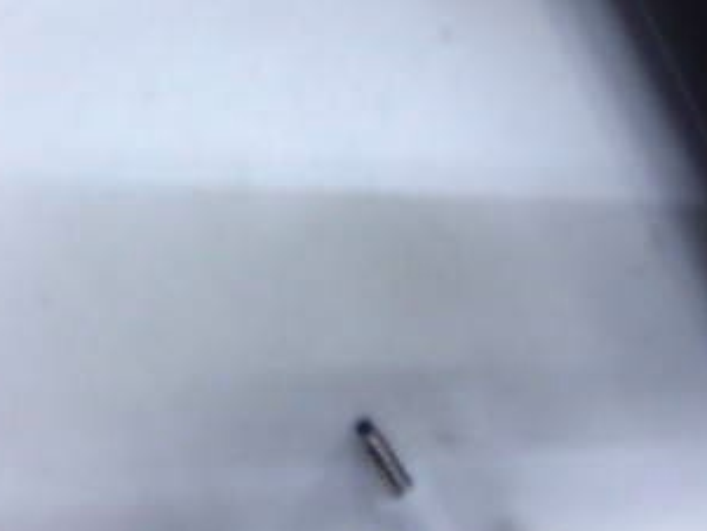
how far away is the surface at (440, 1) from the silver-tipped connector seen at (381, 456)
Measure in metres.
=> 0.047 m
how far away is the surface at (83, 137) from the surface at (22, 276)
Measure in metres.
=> 0.014 m
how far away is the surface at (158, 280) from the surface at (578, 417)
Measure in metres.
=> 0.046 m
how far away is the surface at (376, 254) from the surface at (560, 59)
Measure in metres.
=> 0.029 m
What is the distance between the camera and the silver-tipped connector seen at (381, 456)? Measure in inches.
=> 4.4 in
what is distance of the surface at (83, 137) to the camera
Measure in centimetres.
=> 10.3 cm
